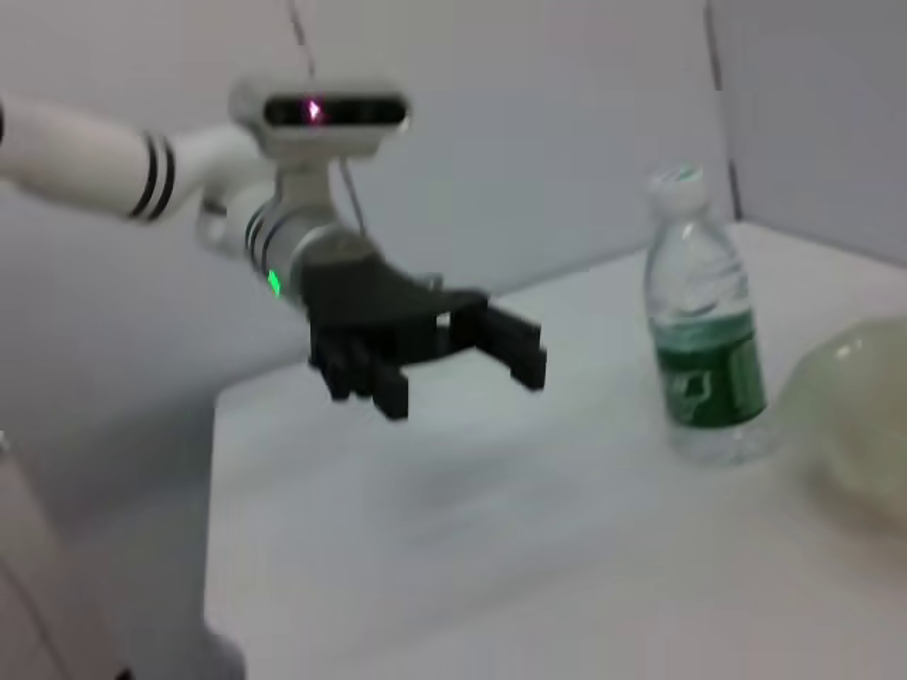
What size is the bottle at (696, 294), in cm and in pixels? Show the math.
True size: about 17.9 cm
Endpoints: (675, 170), (726, 463)
Size in the image = sqrt((726 - 675)^2 + (463 - 170)^2) = 297 px
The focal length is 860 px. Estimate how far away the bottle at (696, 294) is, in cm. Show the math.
Depth = focal length * true size / size in the image = 860 * 17.9 / 297 = 51.8 cm
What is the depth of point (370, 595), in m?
0.490
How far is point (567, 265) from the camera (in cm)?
94.3
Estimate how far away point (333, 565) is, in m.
0.527
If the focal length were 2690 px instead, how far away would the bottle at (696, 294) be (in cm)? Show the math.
Depth = focal length * true size / size in the image = 2690 * 17.9 / 297 = 162.1 cm
